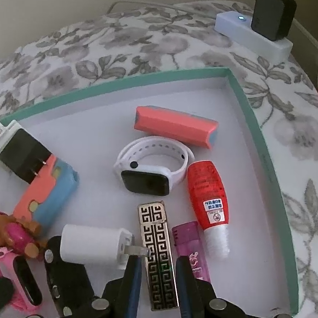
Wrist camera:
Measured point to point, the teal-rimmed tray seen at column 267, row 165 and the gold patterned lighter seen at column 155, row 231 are 10cm apart.
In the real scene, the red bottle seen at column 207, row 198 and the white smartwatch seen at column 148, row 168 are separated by 5cm, point to point.
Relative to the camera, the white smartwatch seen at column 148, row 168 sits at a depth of 16cm.
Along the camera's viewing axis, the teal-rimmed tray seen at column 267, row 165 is 17cm out.
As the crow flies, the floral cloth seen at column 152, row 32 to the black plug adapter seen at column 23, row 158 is 27cm.
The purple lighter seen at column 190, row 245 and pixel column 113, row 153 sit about 11cm from each other.
